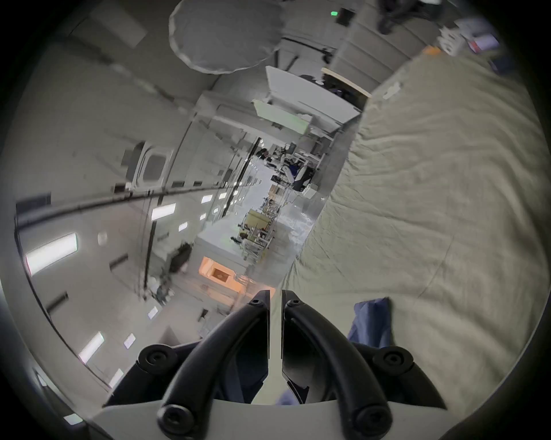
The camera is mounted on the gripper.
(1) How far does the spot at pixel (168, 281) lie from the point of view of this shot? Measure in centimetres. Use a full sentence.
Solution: Relative to the camera, the spot at pixel (168, 281) sits at a depth of 640 cm.
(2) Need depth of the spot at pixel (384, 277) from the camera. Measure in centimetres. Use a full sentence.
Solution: The spot at pixel (384, 277) lies at roughly 31 cm from the camera.
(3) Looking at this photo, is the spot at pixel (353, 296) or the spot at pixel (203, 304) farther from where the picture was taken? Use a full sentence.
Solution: Between the spot at pixel (353, 296) and the spot at pixel (203, 304), the object deeper in the scene is the spot at pixel (203, 304).
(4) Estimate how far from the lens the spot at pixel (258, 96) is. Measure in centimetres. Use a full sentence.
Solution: From the lens, the spot at pixel (258, 96) is about 572 cm away.
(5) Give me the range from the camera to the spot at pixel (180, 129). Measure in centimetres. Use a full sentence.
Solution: Judging by eye, the spot at pixel (180, 129) is 477 cm from the camera.
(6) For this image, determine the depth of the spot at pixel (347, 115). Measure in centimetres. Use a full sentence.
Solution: Seen from the camera, the spot at pixel (347, 115) lies at a depth of 242 cm.
